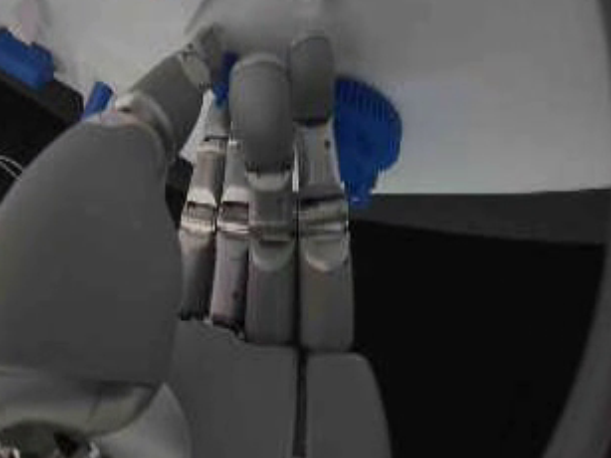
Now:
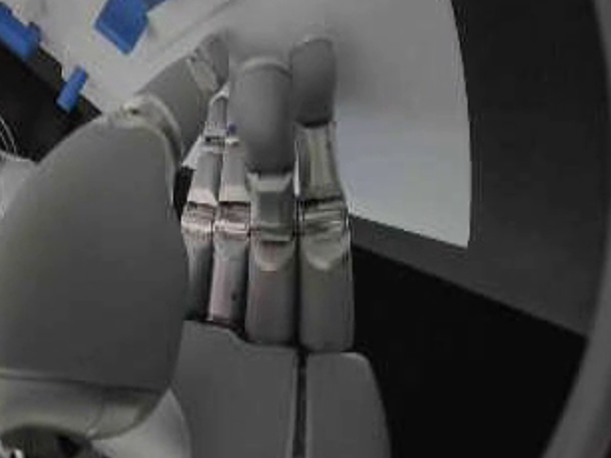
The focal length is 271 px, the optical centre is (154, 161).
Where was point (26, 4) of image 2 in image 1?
[23, 13]
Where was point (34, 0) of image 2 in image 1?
[31, 4]
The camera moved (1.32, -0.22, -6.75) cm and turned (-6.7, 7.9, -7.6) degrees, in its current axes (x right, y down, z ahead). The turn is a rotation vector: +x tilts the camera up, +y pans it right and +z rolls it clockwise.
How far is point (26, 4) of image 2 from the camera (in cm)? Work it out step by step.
Match in image 1: (23, 13)
Lens distortion: too large to triangulate
Depth by eye ≈ 19.7 cm
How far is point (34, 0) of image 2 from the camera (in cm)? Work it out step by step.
Match in image 1: (31, 4)
Lens distortion: too large to triangulate
Depth by eye ≈ 20.0 cm
